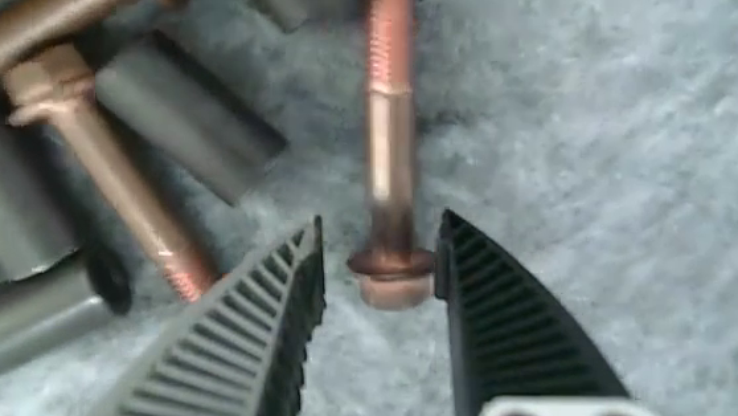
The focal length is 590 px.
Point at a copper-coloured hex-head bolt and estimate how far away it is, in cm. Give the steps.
Position in the image: (49, 88)
Edges: (28, 60), (152, 260)
Apparent size = sqrt((152 - 28)^2 + (260 - 60)^2) = 235 px
Real size ≈ 4.7 cm
Distance = focal length * real size / apparent size = 590 * 4.7 / 235 = 11.8 cm
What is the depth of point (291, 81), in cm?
12.5
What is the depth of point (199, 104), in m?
0.118
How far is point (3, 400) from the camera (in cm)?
14.6
